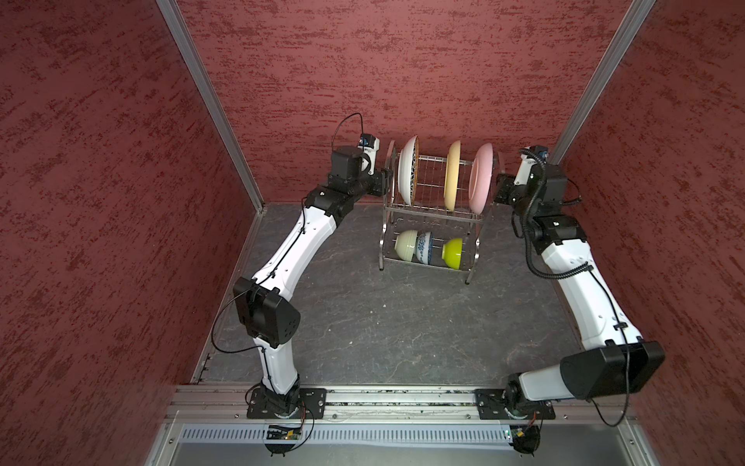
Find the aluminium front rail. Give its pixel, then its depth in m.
(355, 415), 0.745 m
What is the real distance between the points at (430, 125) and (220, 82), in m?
0.68
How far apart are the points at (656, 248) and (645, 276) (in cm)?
7.6
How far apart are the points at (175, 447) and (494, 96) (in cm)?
131.6
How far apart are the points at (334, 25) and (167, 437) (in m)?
1.14
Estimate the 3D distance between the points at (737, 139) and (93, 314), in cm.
128.5
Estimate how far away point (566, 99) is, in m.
0.91
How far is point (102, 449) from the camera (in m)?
0.57
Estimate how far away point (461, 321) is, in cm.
91.0
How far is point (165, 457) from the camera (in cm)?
69.2
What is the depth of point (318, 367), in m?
0.82
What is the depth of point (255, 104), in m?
0.93
